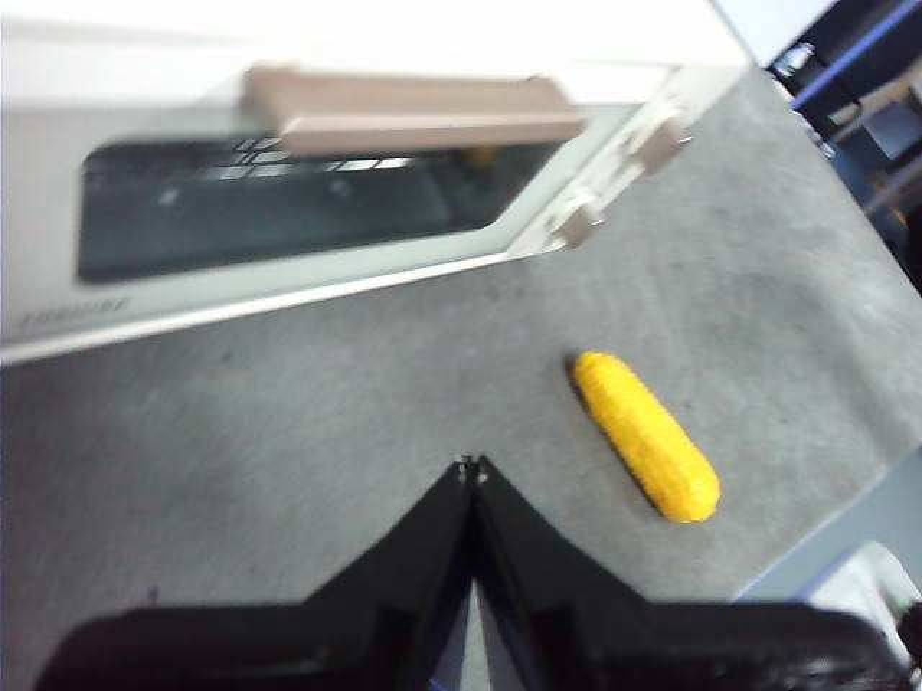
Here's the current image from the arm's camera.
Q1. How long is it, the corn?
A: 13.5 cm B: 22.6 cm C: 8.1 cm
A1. A: 13.5 cm

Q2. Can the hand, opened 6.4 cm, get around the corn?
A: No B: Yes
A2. B: Yes

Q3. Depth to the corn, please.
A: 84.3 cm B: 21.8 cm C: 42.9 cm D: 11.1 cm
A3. C: 42.9 cm

